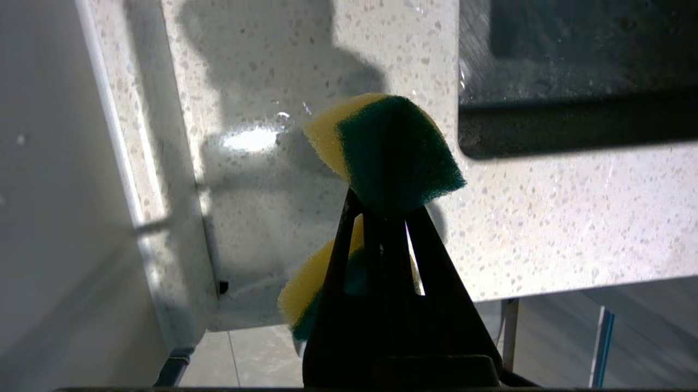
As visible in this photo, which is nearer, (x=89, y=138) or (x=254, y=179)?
(x=89, y=138)

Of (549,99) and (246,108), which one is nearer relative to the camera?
(246,108)

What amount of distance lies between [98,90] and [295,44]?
0.314ft

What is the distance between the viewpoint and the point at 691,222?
24.2cm

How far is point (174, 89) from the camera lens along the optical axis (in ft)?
0.61

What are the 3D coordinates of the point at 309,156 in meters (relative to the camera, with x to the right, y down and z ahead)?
(-0.023, -0.025, 0.208)

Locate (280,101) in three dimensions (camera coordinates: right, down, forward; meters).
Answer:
(-0.038, -0.055, 0.198)

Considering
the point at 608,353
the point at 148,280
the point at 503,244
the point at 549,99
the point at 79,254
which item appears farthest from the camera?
the point at 608,353

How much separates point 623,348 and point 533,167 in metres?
0.76

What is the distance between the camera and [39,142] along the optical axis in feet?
0.39

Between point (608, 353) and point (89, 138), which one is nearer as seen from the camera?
point (89, 138)

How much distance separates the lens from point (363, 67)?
0.20 m

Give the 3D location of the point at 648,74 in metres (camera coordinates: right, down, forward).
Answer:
(0.369, -0.153, 0.427)

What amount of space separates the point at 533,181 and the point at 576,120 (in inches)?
10.18

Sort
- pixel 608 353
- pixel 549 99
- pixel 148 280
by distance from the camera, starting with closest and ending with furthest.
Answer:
pixel 148 280
pixel 549 99
pixel 608 353

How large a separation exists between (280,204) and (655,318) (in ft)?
2.55

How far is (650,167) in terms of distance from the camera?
0.23 m

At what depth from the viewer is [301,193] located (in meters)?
0.21

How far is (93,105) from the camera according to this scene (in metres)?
0.14

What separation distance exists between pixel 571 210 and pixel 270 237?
0.20m

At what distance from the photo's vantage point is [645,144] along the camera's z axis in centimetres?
22.5

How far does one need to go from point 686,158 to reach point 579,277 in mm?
102

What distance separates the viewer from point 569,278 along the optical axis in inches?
9.73
